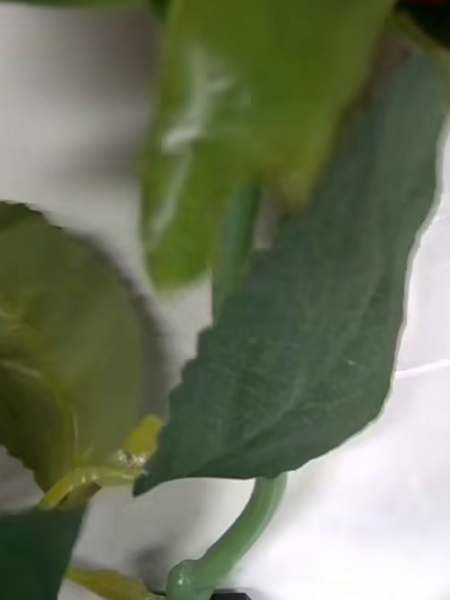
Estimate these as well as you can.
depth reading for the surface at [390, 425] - 0.096 m.
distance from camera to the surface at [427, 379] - 0.094 m.
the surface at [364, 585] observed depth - 0.102 m.
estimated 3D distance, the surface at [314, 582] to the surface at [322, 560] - 0.005 m.
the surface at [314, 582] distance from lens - 0.101 m.
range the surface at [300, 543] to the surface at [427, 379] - 0.038 m.
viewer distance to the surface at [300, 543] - 0.099 m.
